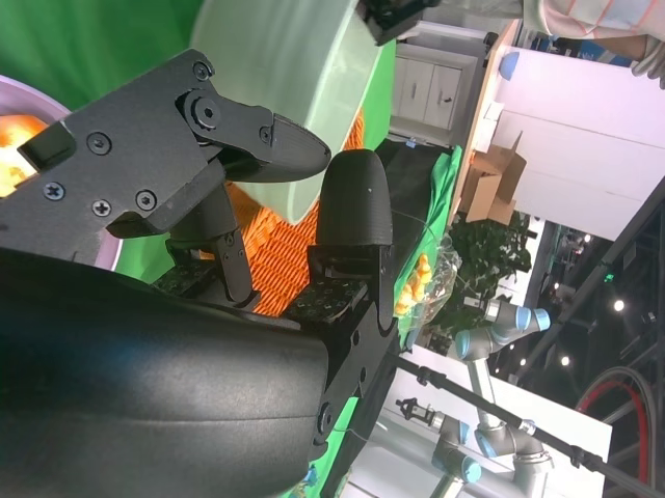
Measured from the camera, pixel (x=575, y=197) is 2.5 metres away.
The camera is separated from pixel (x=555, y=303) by 5.3 metres.
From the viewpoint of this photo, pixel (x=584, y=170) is 2.4 metres away.
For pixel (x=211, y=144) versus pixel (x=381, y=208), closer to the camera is pixel (x=211, y=144).
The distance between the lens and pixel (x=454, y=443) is 1.4 metres.
